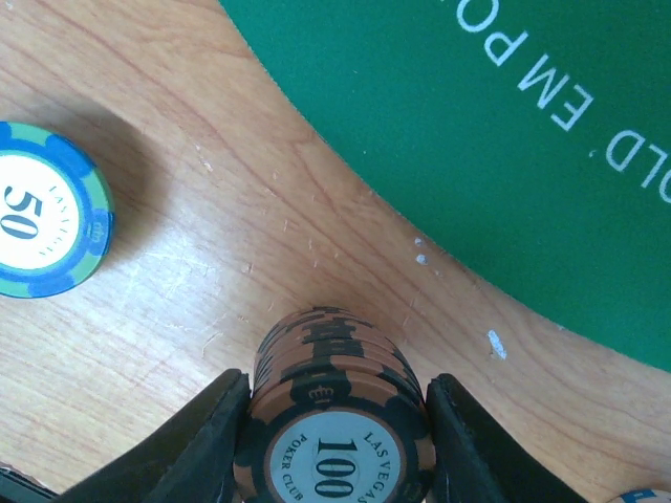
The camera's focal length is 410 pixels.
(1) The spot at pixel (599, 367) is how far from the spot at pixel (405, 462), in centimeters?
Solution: 7.9 centimeters
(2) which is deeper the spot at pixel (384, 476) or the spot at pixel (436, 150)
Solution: The spot at pixel (436, 150)
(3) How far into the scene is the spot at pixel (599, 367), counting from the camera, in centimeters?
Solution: 12.3 centimeters
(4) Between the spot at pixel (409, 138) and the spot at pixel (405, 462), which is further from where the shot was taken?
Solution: The spot at pixel (409, 138)
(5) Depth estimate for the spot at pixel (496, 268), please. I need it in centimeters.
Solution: 11.3 centimeters
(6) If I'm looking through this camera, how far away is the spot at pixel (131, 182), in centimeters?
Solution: 10.8 centimeters
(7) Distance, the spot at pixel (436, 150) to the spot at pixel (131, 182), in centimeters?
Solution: 8.0 centimeters
